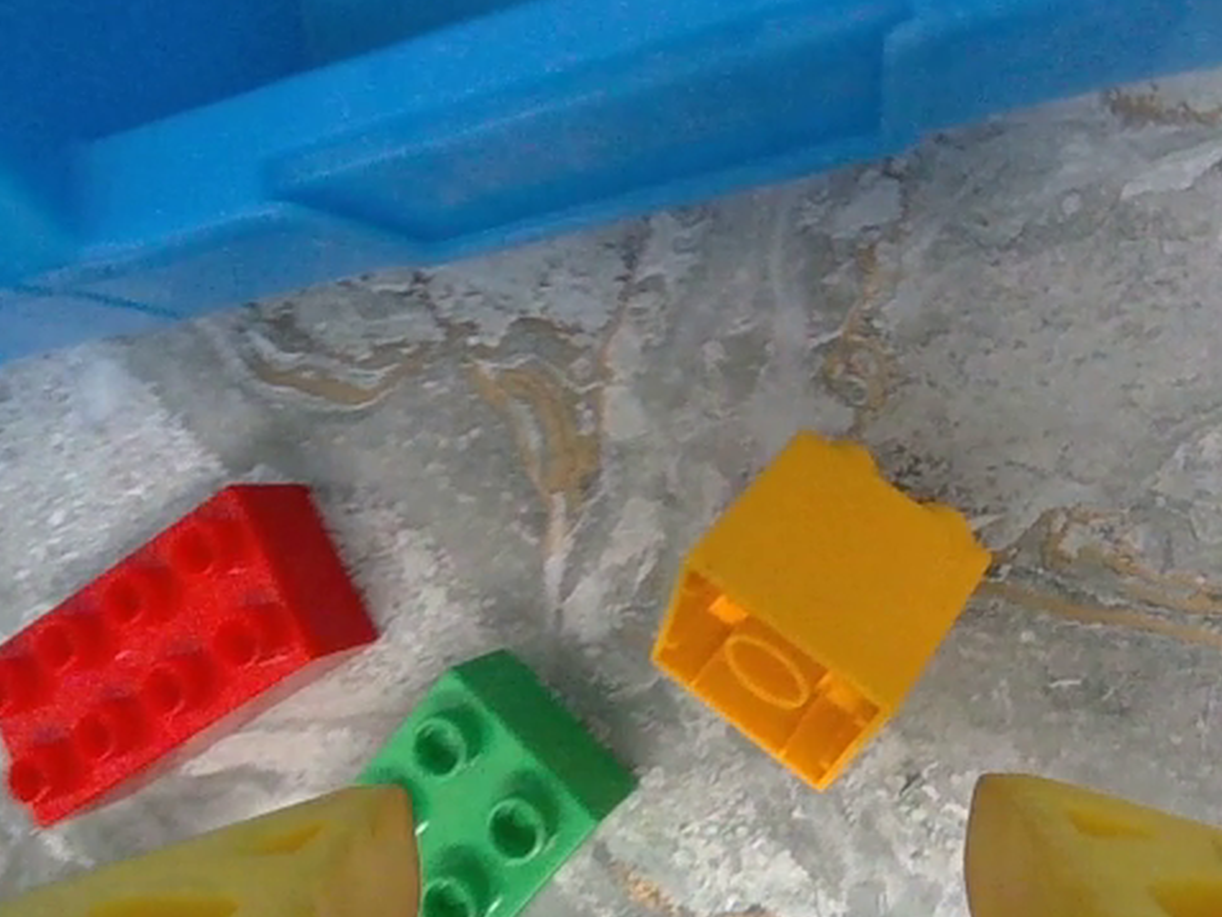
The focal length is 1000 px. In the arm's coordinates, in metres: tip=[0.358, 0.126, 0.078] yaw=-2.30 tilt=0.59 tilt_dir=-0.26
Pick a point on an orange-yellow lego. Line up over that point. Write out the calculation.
Orange-yellow lego: pixel (823, 590)
Spot straight below the gripper: (790, 734)
Error right in the image ≈ 0.008 m
Error up in the image ≈ 0.020 m
Image right, in the arm's axes = (cos(yaw), sin(yaw)) = (cos(-2.30), sin(-2.30)) = (-0.666, -0.746)
Image up, in the arm's axes = (-sin(yaw), cos(yaw)) = (0.746, -0.666)
Move = error right × image right + error up × image up = 0.008 × (-0.666, -0.746) + 0.020 × (0.746, -0.666) = (0.010, -0.019) m
Target = tip + move = (0.358, 0.126) + (0.010, -0.019) = (0.368, 0.107) m
Distance to move = √(0.010² + (-0.019)²) = 0.021 m
Lined up before moving (within 0.02 m)? 0.021 ≥ 0.02, so no
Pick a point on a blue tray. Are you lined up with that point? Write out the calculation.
Blue tray: pixel (180, 78)
Spot straight below the gripper: (790, 734)
Error right in the image ≈ -0.085 m
Error up in the image ≈ 0.097 m
Image right, in the arm's axes = (cos(yaw), sin(yaw)) = (cos(-2.30), sin(-2.30)) = (-0.666, -0.746)
Image up, in the arm's axes = (-sin(yaw), cos(yaw)) = (0.746, -0.666)
Move = error right × image right + error up × image up = -0.085 × (-0.666, -0.746) + 0.097 × (0.746, -0.666) = (0.129, -0.001) m
Target = tip + move = (0.358, 0.126) + (0.129, -0.001) = (0.487, 0.125) m
Distance to move = √(0.129² + (-0.001)²) = 0.129 m
Lined up (within 0.02 m)? 0.129 ≥ 0.02, so no
